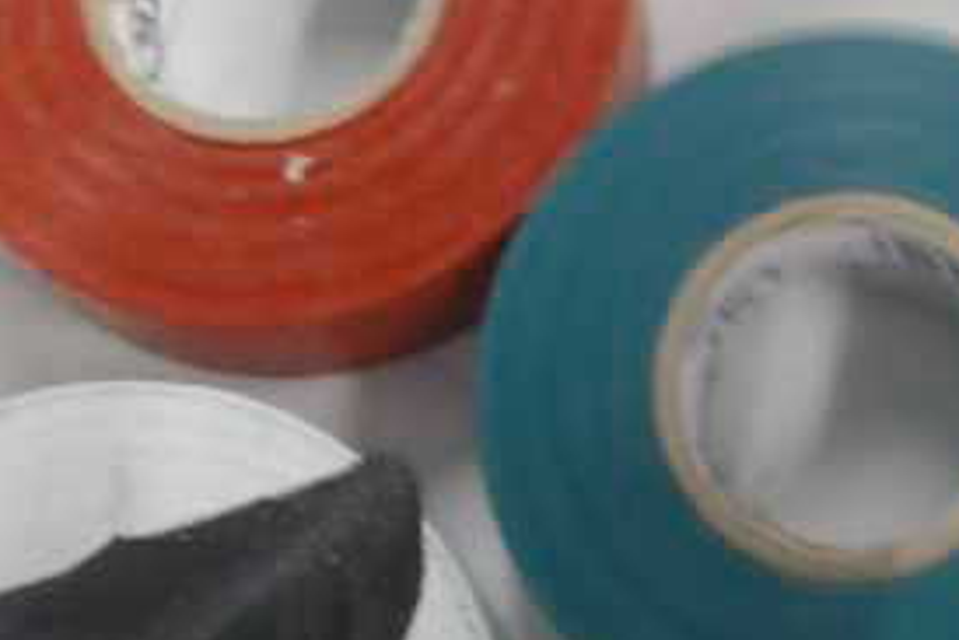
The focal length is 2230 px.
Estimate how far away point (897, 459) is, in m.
0.217
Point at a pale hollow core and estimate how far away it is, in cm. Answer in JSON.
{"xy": [855, 375], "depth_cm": 21.9}
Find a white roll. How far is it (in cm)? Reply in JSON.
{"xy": [15, 491], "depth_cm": 20.5}
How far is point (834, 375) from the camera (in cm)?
21.9
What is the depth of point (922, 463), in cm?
21.7
